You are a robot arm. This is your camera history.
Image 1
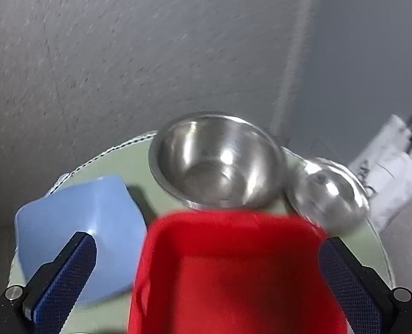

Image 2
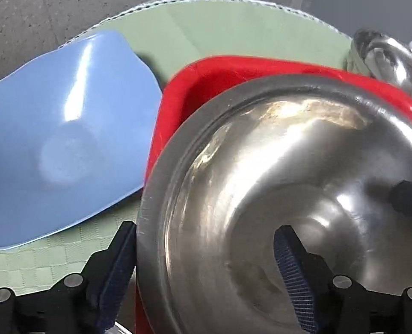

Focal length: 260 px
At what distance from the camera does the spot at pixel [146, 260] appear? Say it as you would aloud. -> Ten centimetres
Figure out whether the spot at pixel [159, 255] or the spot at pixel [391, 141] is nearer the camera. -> The spot at pixel [159, 255]
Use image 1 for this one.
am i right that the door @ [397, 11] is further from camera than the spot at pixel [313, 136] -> No
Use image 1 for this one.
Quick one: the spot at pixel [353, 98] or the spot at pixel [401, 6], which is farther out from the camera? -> The spot at pixel [353, 98]
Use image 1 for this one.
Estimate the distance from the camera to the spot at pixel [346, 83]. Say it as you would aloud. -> Eighty-two centimetres
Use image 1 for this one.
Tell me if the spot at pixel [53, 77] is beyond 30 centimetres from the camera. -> Yes
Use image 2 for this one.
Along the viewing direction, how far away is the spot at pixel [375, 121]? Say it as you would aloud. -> Fifteen centimetres
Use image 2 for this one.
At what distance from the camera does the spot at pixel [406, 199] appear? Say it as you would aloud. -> Fifteen centimetres
